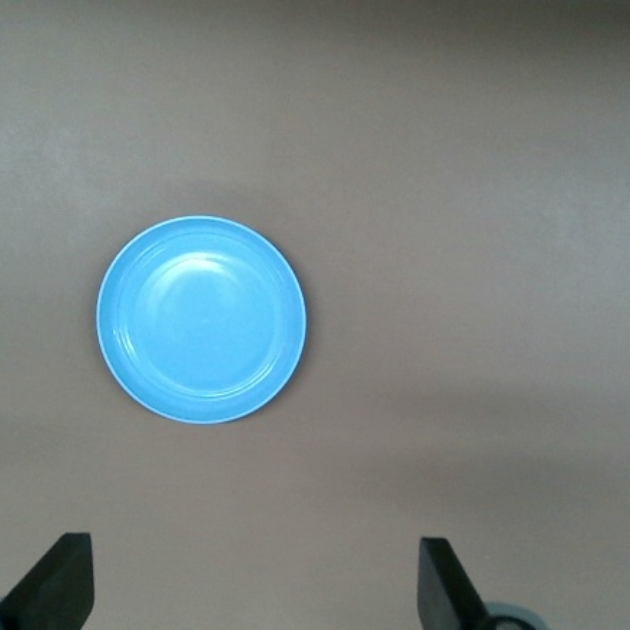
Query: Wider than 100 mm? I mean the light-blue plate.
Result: Yes.
